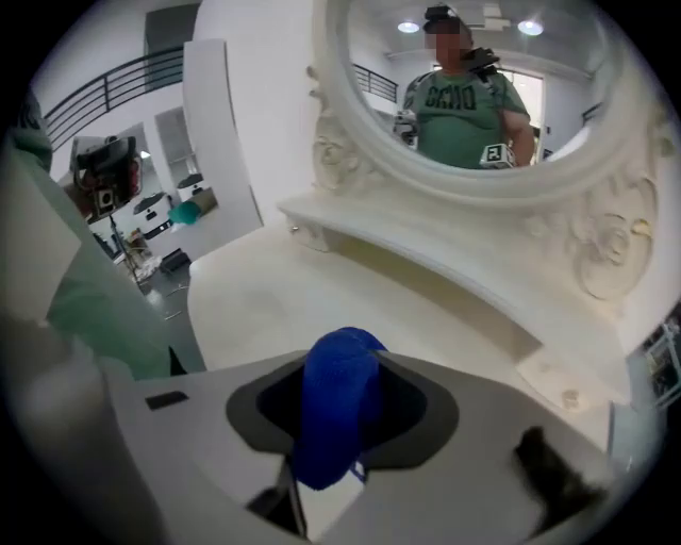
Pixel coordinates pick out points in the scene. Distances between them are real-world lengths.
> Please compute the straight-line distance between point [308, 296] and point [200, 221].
107.7 cm
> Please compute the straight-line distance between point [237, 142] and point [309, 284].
114.9 cm
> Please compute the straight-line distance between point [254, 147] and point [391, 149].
82.0 cm
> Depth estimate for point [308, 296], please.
27.0 cm
